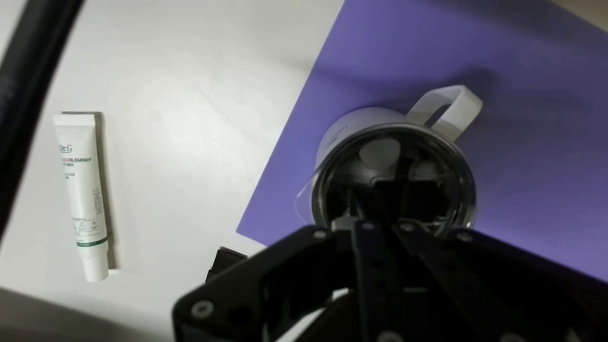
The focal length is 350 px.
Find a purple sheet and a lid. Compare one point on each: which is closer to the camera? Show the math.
Purple sheet: pixel (509, 48), depth ≈ 24.6 cm
Lid: pixel (96, 264), depth ≈ 29.8 cm
Compare the depths: 24.6 < 29.8
Closer to the camera: purple sheet
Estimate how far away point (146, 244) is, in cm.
31.0
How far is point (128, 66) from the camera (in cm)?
26.8
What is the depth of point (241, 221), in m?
0.297
